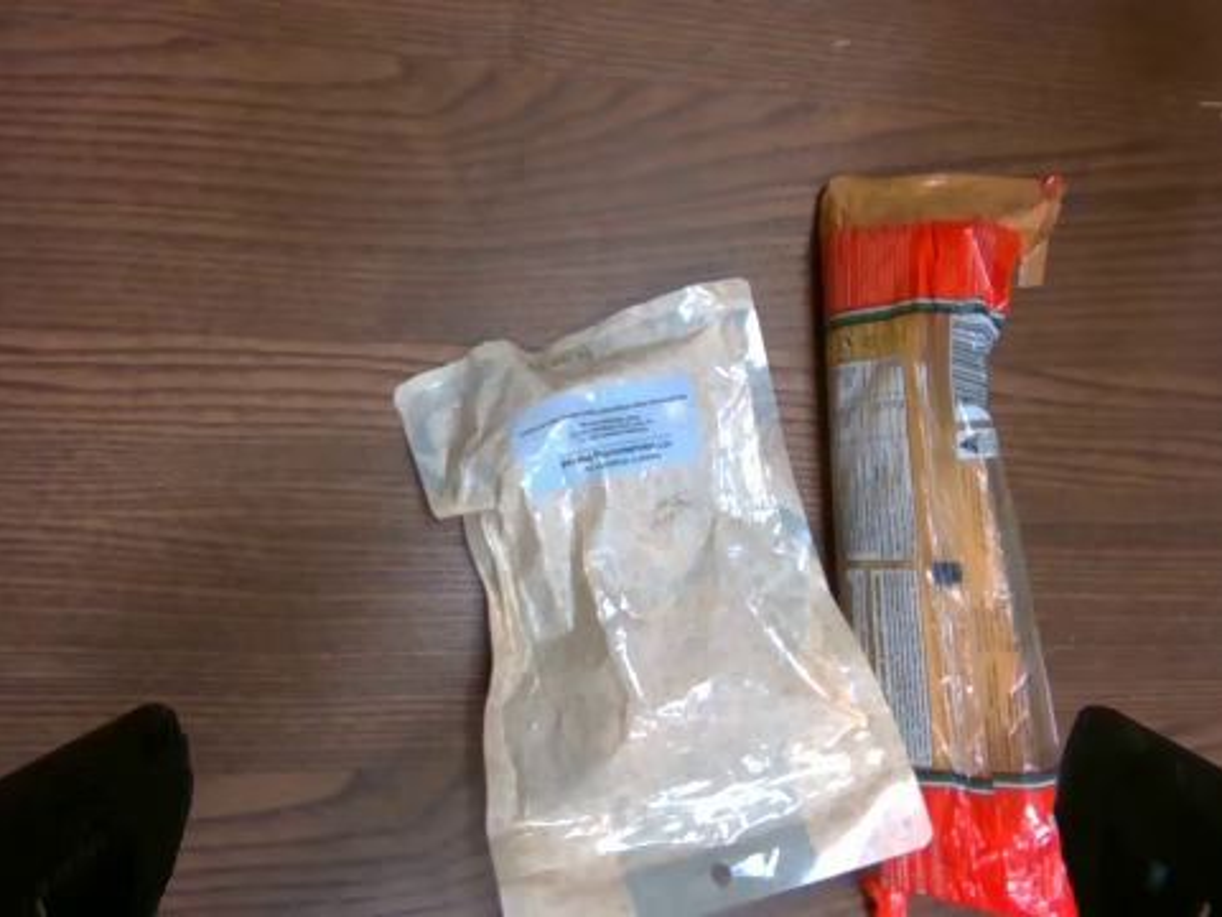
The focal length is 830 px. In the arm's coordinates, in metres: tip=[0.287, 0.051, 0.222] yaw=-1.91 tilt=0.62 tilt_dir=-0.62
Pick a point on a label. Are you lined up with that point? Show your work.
Label: at (619, 429)
Going straight down, the gripper lands at: (492, 631)
Gap right in the picture ≈ 0.044 m
Gap up in the picture ≈ 0.075 m
Picture right, in the arm's axes = (cos(yaw), sin(yaw)) = (cos(-1.91), sin(-1.91)) = (-0.333, -0.943)
Picture up, in the arm's axes = (-sin(yaw), cos(yaw)) = (0.943, -0.333)
Move = gap right × picture right + gap up × picture up = 0.044 × (-0.333, -0.943) + 0.075 × (0.943, -0.333) = (0.056, -0.066) m
New position = tip + move = (0.287, 0.051) + (0.056, -0.066) = (0.343, -0.015) m
Length of the move = √(0.056² + (-0.066)²) = 0.087 m
Lined up (within 0.02 m)? 0.087 ≥ 0.02, so no
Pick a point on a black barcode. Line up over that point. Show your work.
Black barcode: at (971, 327)
Going straight down, the gripper lands at: (492, 631)
Gap right in the picture ≈ 0.172 m
Gap up in the picture ≈ 0.114 m
Picture right, in the arm's axes = (cos(yaw), sin(yaw)) = (cos(-1.91), sin(-1.91)) = (-0.333, -0.943)
Picture up, in the arm's axes = (-sin(yaw), cos(yaw)) = (0.943, -0.333)
Move = gap right × picture right + gap up × picture up = 0.172 × (-0.333, -0.943) + 0.114 × (0.943, -0.333) = (0.050, -0.200) m
New position = tip + move = (0.287, 0.051) + (0.050, -0.200) = (0.337, -0.149) m
Length of the move = √(0.050² + (-0.200)²) = 0.206 m
Lined up before the move (within 0.02 m)? 0.206 ≥ 0.02, so no
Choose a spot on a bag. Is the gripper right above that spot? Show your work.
Bag: at (698, 775)
Going straight down, the gripper lands at: (492, 631)
Gap right in the picture ≈ 0.074 m
Gap up in the picture ≈ -0.050 m
Picture right, in the arm's axes = (cos(yaw), sin(yaw)) = (cos(-1.91), sin(-1.91)) = (-0.333, -0.943)
Picture up, in the arm's axes = (-sin(yaw), cos(yaw)) = (0.943, -0.333)
Move = gap right × picture right + gap up × picture up = 0.074 × (-0.333, -0.943) + (-0.050) × (0.943, -0.333) = (-0.072, -0.053) m
New position = tip + move = (0.287, 0.051) + (-0.072, -0.053) = (0.215, -0.002) m
Length of the move = √((-0.072)² + (-0.053)²) = 0.089 m
Lined up (within 0.02 m)? 0.089 ≥ 0.02, so no
